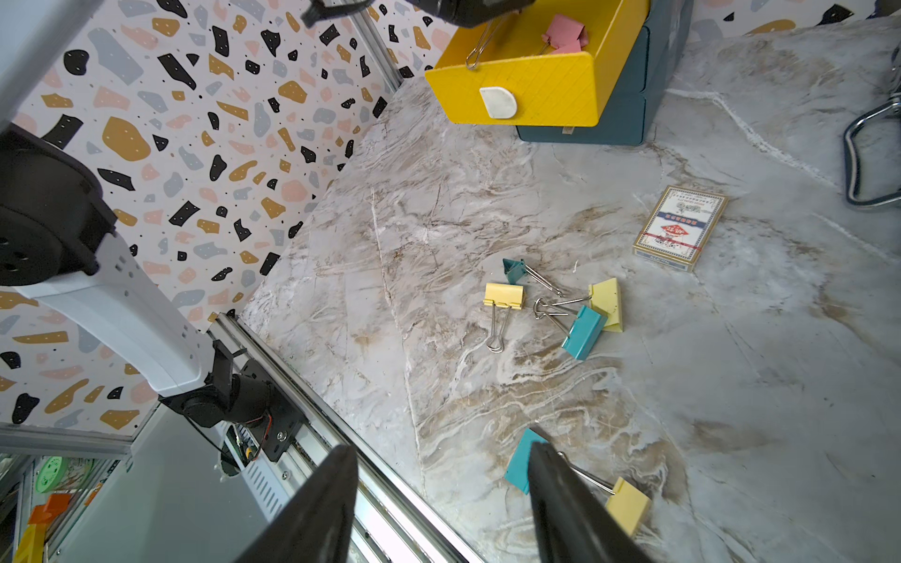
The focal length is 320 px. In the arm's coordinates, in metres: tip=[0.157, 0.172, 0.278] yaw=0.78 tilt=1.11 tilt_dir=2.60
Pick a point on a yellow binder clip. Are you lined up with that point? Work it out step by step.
Yellow binder clip: pixel (505, 296)
Spot straight below the gripper: (574, 491)
Offset right in the picture ≈ -0.040 m
Offset up in the picture ≈ 0.197 m
Picture right, in the arm's axes = (cos(yaw), sin(yaw)) = (cos(0.78), sin(0.78)) = (0.711, 0.703)
Picture up, in the arm's axes = (-sin(yaw), cos(yaw)) = (-0.703, 0.711)
Move = offset right × picture right + offset up × picture up = -0.040 × (0.711, 0.703) + 0.197 × (-0.703, 0.711) = (-0.167, 0.112) m
Goal = tip + move = (0.157, 0.172) + (-0.167, 0.112) = (-0.010, 0.284) m
Distance to move = √((-0.167)² + 0.112²) = 0.201 m
Lined up (within 0.02 m)? 0.201 ≥ 0.02, so no
